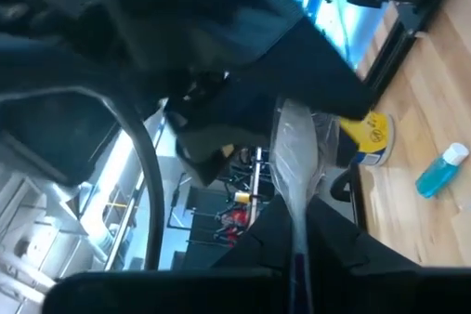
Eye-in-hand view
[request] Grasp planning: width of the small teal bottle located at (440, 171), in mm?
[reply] Roughly 31 mm.
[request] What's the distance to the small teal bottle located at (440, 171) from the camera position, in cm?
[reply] That's 39.6 cm.
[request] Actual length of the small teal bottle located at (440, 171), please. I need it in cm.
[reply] Roughly 9.0 cm.
